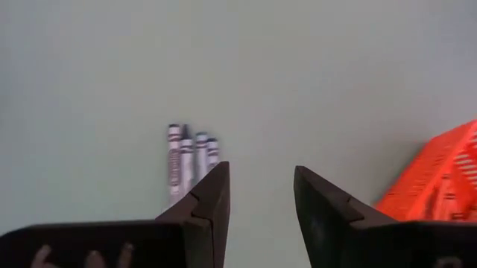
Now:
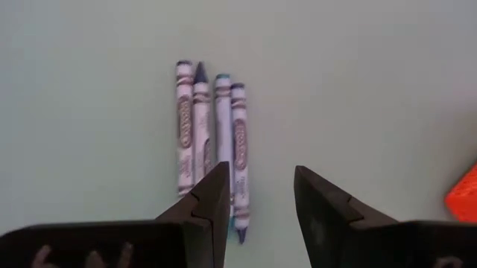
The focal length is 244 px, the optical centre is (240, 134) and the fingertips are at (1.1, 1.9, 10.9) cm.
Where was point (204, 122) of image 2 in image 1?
[189, 166]
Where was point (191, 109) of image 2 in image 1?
[179, 157]
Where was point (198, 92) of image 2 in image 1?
[184, 146]
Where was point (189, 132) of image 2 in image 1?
[178, 174]
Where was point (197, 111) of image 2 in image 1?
[183, 159]
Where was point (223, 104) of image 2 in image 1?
[201, 153]
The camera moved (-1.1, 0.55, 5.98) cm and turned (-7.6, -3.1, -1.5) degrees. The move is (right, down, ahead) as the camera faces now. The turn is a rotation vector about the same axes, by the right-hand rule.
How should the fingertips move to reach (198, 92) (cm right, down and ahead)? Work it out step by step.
Same point in image 1: (184, 146)
Lens distortion: small
With the camera's turn undone = (184, 146) rotated by (7.6, 3.1, 1.5) degrees = (198, 112)
Shift in y = 112 - 92 = 20 px
Pixels from centre = 112 - 134 = -22 px
Depth = (focal length · move down - pixels from centre · move ahead) / shift = (244 · 0.55 - (-22) · 5.98) / 20 = (134.2 - (-131.56)) / 20 = 265.76 / 20 = 13.3 cm
Right of the camera = (x - centre x) · depth / focal length = (198 - 240) · 13.3 / 244 = -2.3 cm
Down from the camera = (y - centre y) · depth / focal length = (92 - 134) · 13.3 / 244 = -2.3 cm
Offset = (right, down, depth) - fingertips = (-2.3, -2.3, 13.3) - (1.1, 1.9, 10.9) = (-3.4, -4.2, 2.4) cm
Between the fingers? no
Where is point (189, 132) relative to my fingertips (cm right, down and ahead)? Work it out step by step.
Same point in image 1: (178, 174)
Lens distortion: small
With the camera's turn undone = (178, 174) rotated by (7.6, 3.1, 1.5) degrees = (192, 140)
Shift in y = 140 - 132 = 8 px, too small to triangulate
Depth by eye ≈ 12.7 cm
Right of the camera = (x - centre x) · depth / focal length = (189 - 240) · 12.7 / 244 = -2.7 cm
Down from the camera = (y - centre y) · depth / focal length = (132 - 134) · 12.7 / 244 = -0.1 cm
Offset = (right, down, depth) - fingertips = (-2.7, -0.1, 12.7) - (1.1, 1.9, 10.9) = (-3.8, -2.0, 1.8) cm
Between the fingers? no
